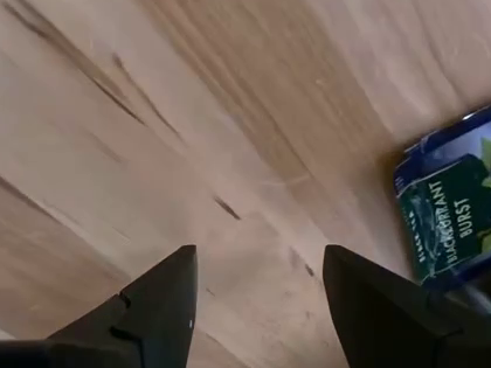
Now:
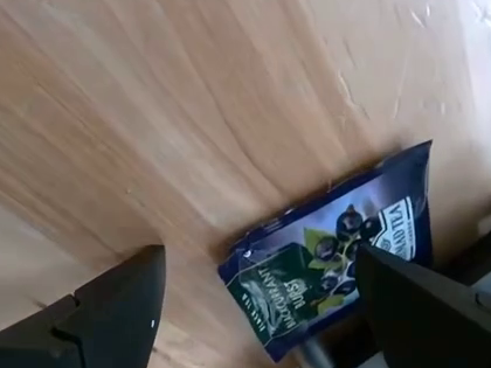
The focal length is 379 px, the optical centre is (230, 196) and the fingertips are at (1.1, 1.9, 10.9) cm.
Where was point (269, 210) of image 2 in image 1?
[444, 115]
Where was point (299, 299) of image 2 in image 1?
[467, 226]
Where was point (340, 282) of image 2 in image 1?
out of view
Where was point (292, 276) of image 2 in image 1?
[464, 194]
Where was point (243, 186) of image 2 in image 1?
[423, 85]
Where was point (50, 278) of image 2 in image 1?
[231, 170]
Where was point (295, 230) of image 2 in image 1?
[471, 140]
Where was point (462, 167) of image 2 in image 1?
out of view
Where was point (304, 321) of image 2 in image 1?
[465, 259]
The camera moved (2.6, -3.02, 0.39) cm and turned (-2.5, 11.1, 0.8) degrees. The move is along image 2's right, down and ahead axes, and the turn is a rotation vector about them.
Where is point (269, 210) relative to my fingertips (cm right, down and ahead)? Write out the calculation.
In image 1: (444, 115)
Lens distortion: small
Corrected for the turn = (444, 115) rotated by (2.5, -11.1, -0.8) degrees = (356, 103)
Parallax in y = 103 - 210 = -107 px
Pixels from centre = 103 - 196 = -93 px
Depth = (focal length * move down - pixels from centre * move ahead) / parallax = (379 * (-3.02) - (-93) * 0.39) / (-107) = (-1144.58 - (-36.27)) / (-107) = -1108.31 / (-107) = 10.4 cm
Right of the camera = (x - centre x) * depth / focal length = (269 - 230) * 10.4 / 379 = 1.1 cm
Down from the camera = (y - centre y) * depth / focal length = (210 - 196) * 10.4 / 379 = 0.4 cm
Offset = (right, down, depth) - fingertips = (1.1, 0.4, 10.4) - (1.1, 1.9, 10.9) = (0.0, -1.5, -0.5) cm
Is that point where the fingertips would close? maybe
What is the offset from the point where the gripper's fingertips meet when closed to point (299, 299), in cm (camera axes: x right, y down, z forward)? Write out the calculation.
In image 1: (467, 226)
Lens distortion: small
Corrected for the turn = (467, 226) rotated by (2.5, -11.1, -0.8) degrees = (375, 205)
Parallax in y = 205 - 299 = -94 px
Pixels from centre = 205 - 196 = 9 px
Depth = (focal length * move down - pixels from centre * move ahead) / parallax = (379 * (-3.02) - 9 * 0.39) / (-94) = (-1144.58 - 3.51) / (-94) = -1148.09 / (-94) = 12.2 cm
Right of the camera = (x - centre x) * depth / focal length = (299 - 230) * 12.2 / 379 = 2.2 cm
Down from the camera = (y - centre y) * depth / focal length = (299 - 196) * 12.2 / 379 = 3.3 cm
Offset = (right, down, depth) - fingertips = (2.2, 3.3, 12.2) - (1.1, 1.9, 10.9) = (1.1, 1.4, 1.3) cm
Is that point where the fingertips would close? maybe
